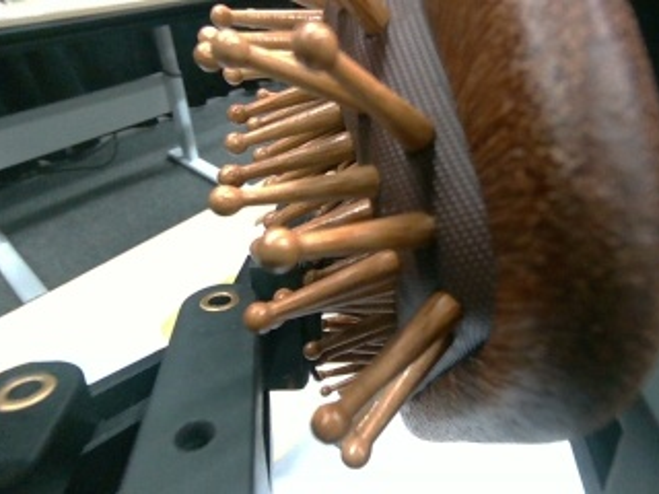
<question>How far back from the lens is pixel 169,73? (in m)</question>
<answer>1.69m</answer>
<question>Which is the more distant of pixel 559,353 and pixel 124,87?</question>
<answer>pixel 124,87</answer>
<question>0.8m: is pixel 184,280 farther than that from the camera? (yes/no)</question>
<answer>no</answer>
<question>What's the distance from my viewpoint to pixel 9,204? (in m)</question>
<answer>1.73m</answer>
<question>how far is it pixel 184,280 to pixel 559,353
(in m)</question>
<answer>0.46m</answer>
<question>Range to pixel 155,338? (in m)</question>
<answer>0.41m</answer>
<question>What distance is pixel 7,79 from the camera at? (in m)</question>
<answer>1.48m</answer>
